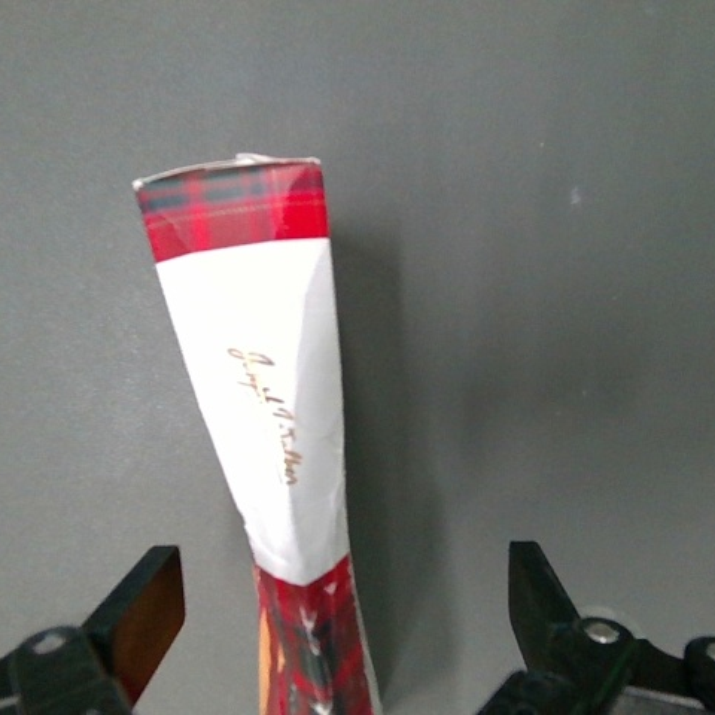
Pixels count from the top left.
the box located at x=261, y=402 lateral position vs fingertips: 1.5 cm to the left.
